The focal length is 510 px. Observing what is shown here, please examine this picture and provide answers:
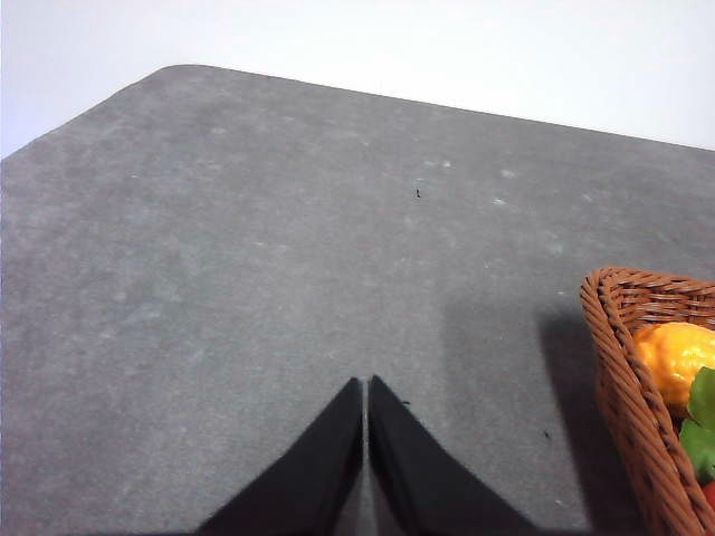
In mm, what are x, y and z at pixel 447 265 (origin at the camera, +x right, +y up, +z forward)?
(58, 2, 389)

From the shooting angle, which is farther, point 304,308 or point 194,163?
point 194,163

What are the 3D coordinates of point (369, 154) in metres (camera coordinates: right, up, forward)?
(-0.003, 0.120, 0.542)

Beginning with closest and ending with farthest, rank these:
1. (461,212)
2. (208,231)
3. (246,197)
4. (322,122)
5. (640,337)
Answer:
(640,337)
(208,231)
(246,197)
(461,212)
(322,122)

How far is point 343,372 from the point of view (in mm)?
285

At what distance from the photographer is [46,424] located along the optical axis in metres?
0.23

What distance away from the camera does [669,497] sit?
0.17 meters

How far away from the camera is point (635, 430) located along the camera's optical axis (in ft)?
0.66

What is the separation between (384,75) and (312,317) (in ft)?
1.61

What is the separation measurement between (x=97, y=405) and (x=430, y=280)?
0.22 m

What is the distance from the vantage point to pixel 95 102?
76.4 centimetres

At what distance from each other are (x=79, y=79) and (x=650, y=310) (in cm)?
80.1

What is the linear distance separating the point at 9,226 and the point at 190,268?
0.13m

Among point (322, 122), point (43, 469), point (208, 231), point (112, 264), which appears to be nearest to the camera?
point (43, 469)

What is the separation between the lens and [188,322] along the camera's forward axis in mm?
300

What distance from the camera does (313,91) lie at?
2.281 feet

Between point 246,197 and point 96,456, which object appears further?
point 246,197

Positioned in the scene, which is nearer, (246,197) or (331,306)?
(331,306)

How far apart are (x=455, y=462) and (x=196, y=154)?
455mm

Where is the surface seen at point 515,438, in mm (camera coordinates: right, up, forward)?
(75, -89, 265)

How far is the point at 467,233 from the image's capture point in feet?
1.42

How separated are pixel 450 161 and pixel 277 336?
0.33 m

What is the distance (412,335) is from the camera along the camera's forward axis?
318 millimetres
